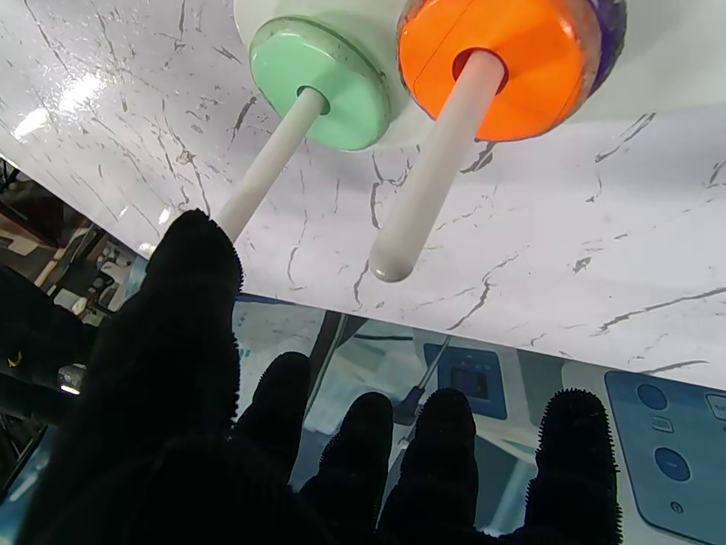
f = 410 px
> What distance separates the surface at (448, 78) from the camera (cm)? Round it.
12
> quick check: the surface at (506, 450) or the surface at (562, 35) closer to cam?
surface at (562, 35)
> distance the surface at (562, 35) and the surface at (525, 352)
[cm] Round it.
50
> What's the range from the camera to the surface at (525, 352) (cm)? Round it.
54
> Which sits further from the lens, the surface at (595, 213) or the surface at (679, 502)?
surface at (679, 502)
